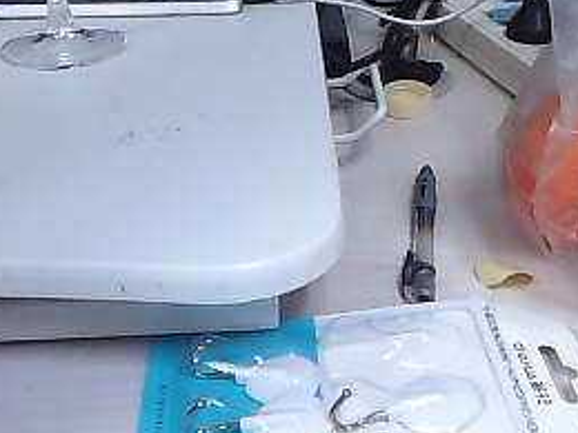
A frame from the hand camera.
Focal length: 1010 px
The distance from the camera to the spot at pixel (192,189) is 439mm.
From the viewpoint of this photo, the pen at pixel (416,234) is 500mm away.
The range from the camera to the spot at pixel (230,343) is 424mm.
